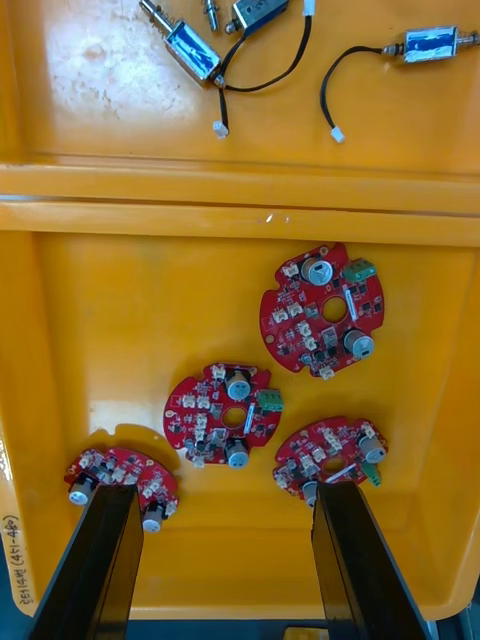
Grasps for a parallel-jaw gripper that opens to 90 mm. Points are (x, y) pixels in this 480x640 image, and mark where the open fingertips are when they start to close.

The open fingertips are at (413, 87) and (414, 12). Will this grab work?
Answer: Yes

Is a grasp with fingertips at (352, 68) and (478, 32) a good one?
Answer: Yes

